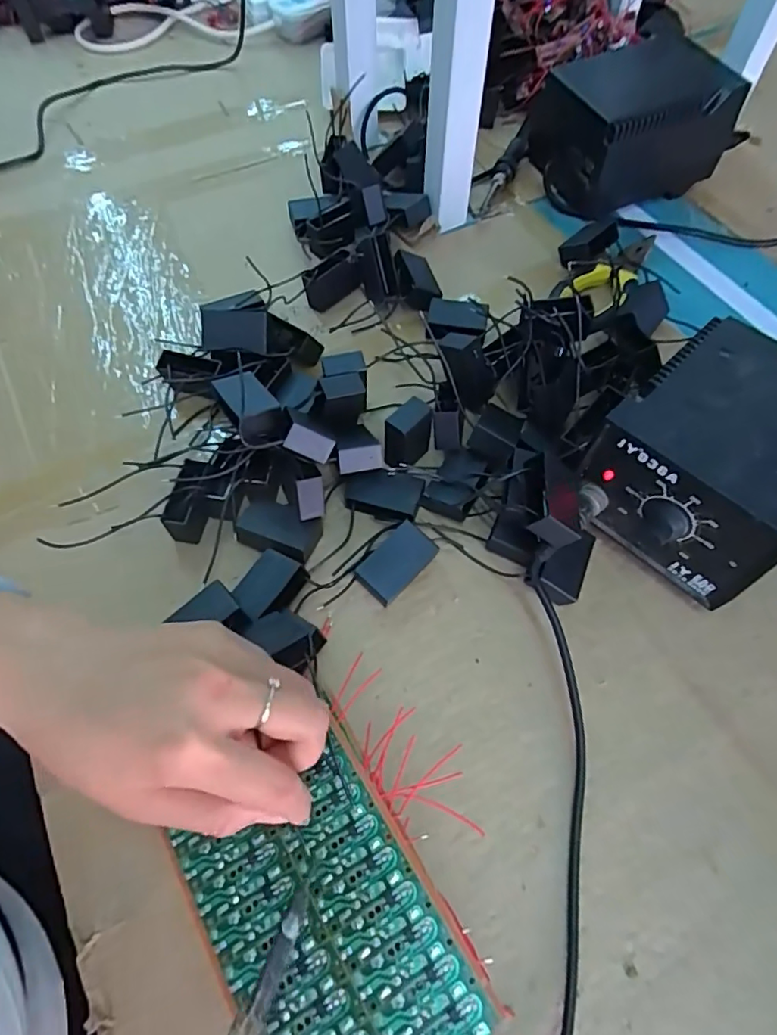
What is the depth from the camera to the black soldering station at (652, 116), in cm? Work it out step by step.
Opposite edges: (530, 109), (741, 109)
True span across the view ≈ 20.1 cm
Apparent span = 741 − 530 = 211 px
Focal length ≈ 550 px
Depth = focal length × true span / apparent span = 550 × 20.1 / 211 = 52.4 cm
